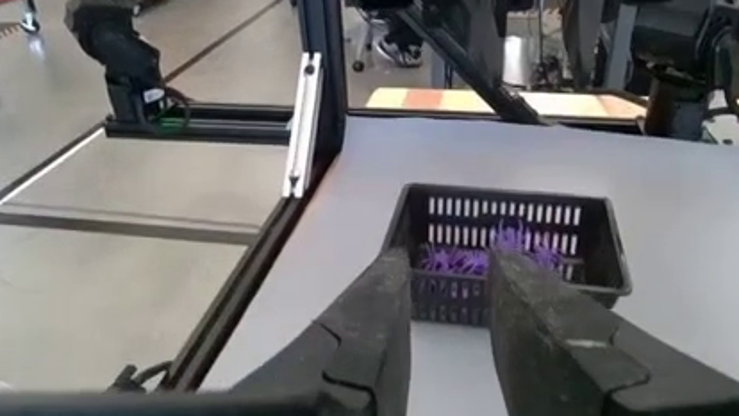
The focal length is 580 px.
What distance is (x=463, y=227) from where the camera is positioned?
0.448m

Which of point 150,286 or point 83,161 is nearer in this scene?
point 150,286

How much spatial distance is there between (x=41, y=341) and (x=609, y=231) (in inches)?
61.78

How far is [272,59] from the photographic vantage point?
3327 mm

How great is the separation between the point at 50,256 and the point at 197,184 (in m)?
0.538

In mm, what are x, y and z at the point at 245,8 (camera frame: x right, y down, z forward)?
(-925, -1497, 4303)

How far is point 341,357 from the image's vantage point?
66 mm

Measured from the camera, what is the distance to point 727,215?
46.6cm

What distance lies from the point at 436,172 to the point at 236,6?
4232 millimetres

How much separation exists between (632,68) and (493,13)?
1.309 ft

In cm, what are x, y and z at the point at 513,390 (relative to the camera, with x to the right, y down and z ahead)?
(2.3, 2.8, 9.1)

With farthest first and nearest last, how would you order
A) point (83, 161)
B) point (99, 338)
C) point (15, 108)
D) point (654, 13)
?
1. point (15, 108)
2. point (83, 161)
3. point (99, 338)
4. point (654, 13)

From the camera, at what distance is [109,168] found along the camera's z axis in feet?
7.689

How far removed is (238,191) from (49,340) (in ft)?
2.592

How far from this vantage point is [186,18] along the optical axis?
4.145 metres

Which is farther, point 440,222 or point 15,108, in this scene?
point 15,108

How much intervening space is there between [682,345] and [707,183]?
0.210 m

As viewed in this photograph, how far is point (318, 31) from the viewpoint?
571mm

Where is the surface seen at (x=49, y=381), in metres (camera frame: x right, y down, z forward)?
(-0.762, 0.411, 1.421)

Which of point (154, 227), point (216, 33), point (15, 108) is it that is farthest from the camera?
point (216, 33)

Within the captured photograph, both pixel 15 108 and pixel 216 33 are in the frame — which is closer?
pixel 15 108

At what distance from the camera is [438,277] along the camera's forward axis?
36.2 centimetres

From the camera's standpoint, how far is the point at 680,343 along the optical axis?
36.1 cm
